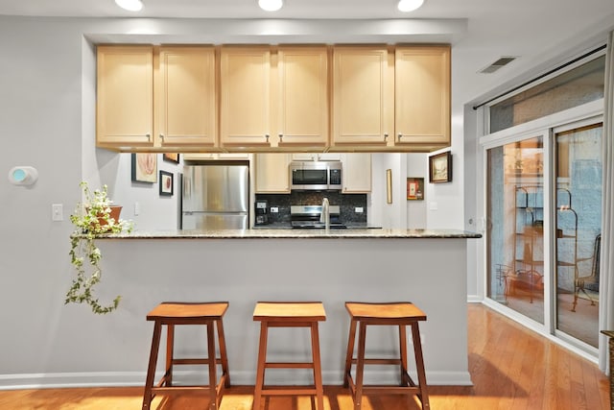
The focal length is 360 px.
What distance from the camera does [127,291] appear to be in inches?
98.6

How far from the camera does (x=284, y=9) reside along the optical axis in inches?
96.6

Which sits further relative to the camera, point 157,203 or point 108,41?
point 157,203

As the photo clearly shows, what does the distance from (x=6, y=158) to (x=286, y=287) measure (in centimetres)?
211

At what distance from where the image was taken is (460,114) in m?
4.49

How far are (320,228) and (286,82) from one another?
2.77 metres

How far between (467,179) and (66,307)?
14.2ft

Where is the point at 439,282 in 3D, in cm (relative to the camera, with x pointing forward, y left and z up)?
(253, -92, -54)

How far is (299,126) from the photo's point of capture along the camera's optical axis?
2.70 meters

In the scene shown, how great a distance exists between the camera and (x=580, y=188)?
3100mm

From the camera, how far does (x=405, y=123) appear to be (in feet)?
8.84

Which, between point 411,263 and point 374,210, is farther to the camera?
point 374,210

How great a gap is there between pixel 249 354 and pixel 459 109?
146 inches

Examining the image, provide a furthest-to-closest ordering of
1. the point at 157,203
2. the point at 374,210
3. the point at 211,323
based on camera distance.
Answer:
1. the point at 374,210
2. the point at 157,203
3. the point at 211,323

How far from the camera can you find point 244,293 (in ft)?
8.23

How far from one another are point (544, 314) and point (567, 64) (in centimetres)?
230

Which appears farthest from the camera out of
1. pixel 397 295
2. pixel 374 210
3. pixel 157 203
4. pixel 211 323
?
pixel 374 210

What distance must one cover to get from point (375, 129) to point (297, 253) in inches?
42.5

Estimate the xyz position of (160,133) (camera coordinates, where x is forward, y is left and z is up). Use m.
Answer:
(2.67, 1.07, 0.52)

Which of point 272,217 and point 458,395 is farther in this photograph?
point 272,217

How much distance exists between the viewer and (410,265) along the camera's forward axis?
2.53m

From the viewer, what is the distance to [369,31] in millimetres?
2582

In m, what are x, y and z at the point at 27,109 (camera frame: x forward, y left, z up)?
(2.50, 1.92, 0.65)
